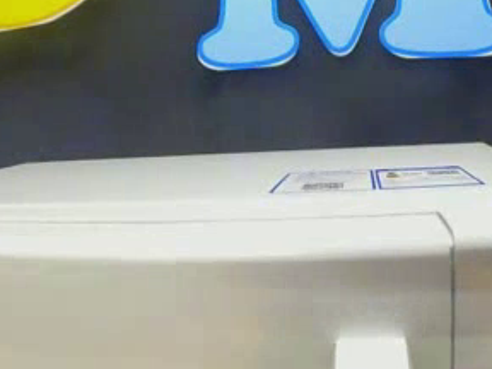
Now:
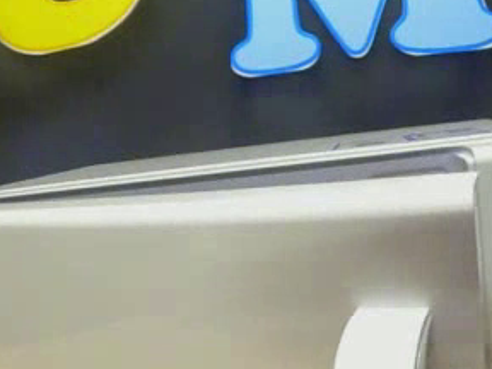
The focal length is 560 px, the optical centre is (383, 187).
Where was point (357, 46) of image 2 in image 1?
[341, 44]
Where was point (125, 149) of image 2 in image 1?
[76, 143]
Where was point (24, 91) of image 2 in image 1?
out of view
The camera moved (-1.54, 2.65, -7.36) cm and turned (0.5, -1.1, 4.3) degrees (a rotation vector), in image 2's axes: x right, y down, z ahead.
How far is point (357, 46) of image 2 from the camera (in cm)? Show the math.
Same point in image 1: (341, 44)
Lens distortion: too large to triangulate
Depth by eye ≈ 62.9 cm
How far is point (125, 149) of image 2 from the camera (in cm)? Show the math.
Same point in image 1: (76, 143)
Lens distortion: too large to triangulate
Depth by eye ≈ 63.0 cm
